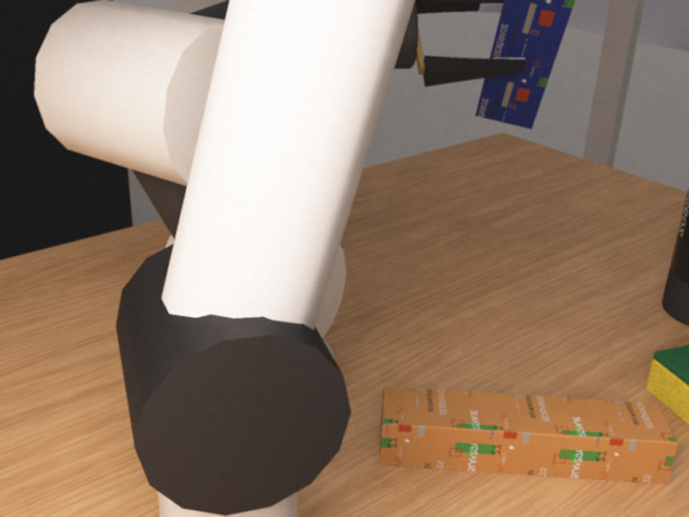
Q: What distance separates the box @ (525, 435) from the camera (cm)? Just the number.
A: 54.8
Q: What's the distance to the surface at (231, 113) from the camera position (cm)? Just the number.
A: 28.9
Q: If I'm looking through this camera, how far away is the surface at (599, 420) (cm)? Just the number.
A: 56.3
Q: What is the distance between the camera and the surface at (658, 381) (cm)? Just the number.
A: 64.5
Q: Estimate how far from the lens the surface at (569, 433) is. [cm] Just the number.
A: 54.8
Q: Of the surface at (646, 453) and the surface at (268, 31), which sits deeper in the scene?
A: surface at (646, 453)
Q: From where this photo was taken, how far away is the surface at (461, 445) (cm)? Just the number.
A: 55.5
